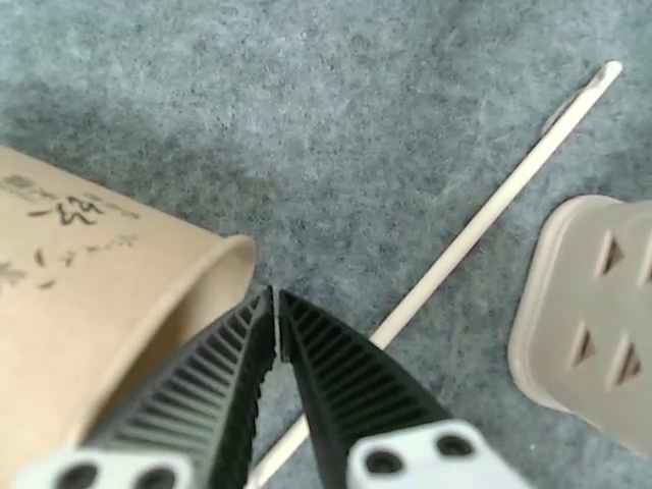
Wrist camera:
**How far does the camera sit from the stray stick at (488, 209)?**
6.2 in.

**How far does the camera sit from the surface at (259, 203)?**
5.9 in.

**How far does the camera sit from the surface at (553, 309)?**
5.8 in.

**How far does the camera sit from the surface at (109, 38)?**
5.6 in.

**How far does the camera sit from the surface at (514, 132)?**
6.2 in.

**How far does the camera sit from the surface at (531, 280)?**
6.2 in.

